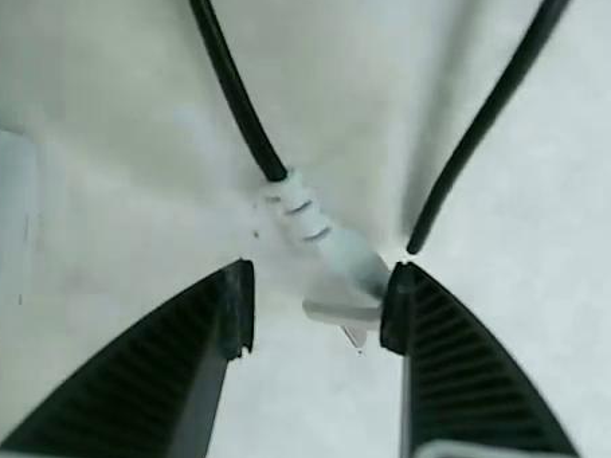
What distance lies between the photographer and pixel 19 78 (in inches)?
4.69

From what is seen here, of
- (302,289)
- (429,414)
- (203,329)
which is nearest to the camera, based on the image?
(429,414)

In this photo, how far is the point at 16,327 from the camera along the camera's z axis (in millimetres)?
164

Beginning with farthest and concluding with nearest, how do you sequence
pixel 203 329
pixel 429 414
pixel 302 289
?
pixel 302 289 > pixel 203 329 > pixel 429 414

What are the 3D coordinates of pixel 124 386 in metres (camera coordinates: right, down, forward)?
(-0.028, 0.024, 0.093)

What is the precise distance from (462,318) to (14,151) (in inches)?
3.75

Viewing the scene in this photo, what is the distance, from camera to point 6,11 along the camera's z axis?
0.362 ft

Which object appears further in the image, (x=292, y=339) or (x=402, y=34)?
(x=292, y=339)

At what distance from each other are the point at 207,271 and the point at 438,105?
6.7cm

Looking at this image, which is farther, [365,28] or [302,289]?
[302,289]

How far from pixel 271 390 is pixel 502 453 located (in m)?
0.103

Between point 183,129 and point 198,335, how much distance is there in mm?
42

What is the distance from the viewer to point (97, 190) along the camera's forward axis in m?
0.134

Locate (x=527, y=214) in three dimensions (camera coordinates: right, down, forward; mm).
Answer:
(47, -3, 133)

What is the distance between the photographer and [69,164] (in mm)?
130

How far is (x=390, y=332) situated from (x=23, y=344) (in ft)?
0.354

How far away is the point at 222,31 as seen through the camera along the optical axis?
110 millimetres

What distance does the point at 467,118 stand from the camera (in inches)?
4.68

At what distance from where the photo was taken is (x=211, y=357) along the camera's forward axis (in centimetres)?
11.0

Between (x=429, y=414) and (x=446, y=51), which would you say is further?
(x=446, y=51)

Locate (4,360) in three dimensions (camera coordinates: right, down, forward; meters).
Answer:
(-0.086, 0.038, 0.173)

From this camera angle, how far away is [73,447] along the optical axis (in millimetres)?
81

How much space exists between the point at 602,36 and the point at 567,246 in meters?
0.048
